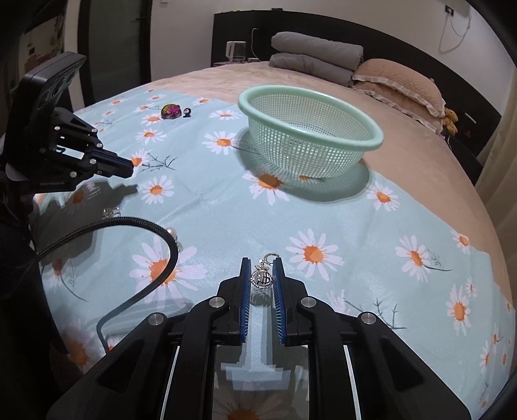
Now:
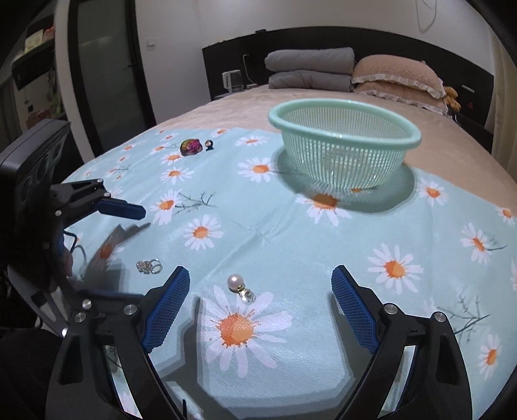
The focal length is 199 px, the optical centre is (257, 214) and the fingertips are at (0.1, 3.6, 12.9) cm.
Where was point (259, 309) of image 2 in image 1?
[183, 259]
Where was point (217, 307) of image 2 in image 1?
[152, 252]
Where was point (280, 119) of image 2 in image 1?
[247, 103]
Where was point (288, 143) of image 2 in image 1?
[251, 125]
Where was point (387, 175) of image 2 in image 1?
[339, 170]
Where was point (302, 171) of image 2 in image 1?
[260, 151]
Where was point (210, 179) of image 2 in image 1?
[177, 145]
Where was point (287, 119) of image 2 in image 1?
[254, 103]
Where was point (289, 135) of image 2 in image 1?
[251, 119]
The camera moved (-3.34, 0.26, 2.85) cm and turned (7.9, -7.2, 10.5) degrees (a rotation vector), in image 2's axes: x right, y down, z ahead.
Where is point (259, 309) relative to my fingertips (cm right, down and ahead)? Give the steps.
In image 1: (183, 259)
Lens distortion: too large to triangulate
Estimated depth: about 12.4 cm
Right of the camera: about 0.1 cm
Down from the camera: about 6.5 cm
From the fingertips = (right, down, depth) - fingertips = (0.1, 6.5, 12.4) - (0.1, 3.6, 12.9) = (0.0, 2.9, -0.5) cm
Would the fingertips close on that exact spot? no
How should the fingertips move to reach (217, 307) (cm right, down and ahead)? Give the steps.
In image 1: (152, 252)
Lens distortion: too large to triangulate
Estimated depth: about 12.8 cm
Right of the camera: about -2.8 cm
Down from the camera: about 6.6 cm
From the fingertips = (right, down, depth) - fingertips = (-2.8, 6.6, 12.8) - (0.1, 3.6, 12.9) = (-2.9, 3.0, -0.1) cm
Would the fingertips close on that exact spot? no
